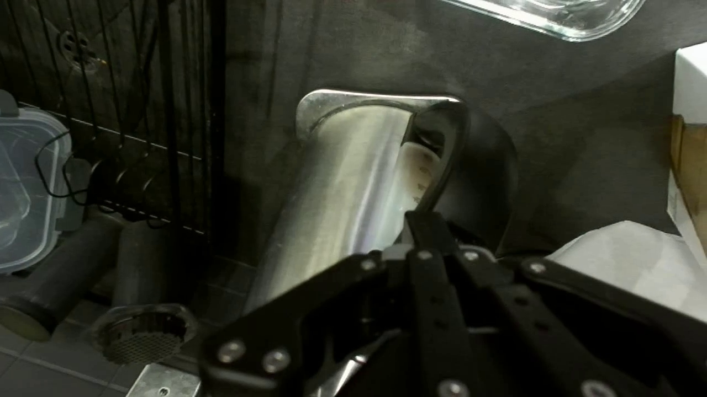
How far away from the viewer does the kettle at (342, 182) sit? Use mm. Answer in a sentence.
Along the camera's viewing axis, the kettle at (342, 182) is 294 millimetres out.
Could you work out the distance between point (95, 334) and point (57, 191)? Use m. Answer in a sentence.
Point (95, 334) and point (57, 191) sit about 0.166 metres from each other.
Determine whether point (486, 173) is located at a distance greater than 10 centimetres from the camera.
Yep.
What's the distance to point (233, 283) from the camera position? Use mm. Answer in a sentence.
The camera sees point (233, 283) at a depth of 537 millimetres.
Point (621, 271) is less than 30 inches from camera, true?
Yep.
